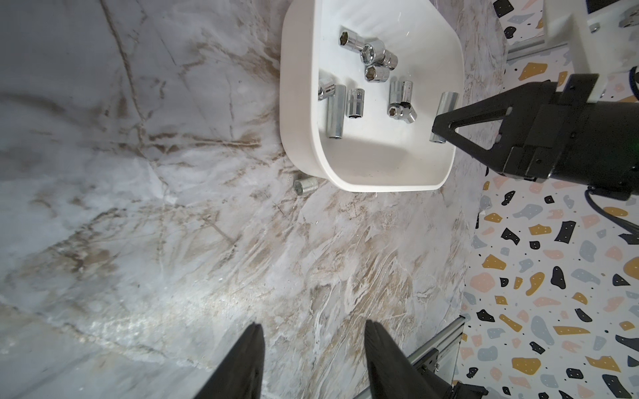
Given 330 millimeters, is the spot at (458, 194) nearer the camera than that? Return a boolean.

false

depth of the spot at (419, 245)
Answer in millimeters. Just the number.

413

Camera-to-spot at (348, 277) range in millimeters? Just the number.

296

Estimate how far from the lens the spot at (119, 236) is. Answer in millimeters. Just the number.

144

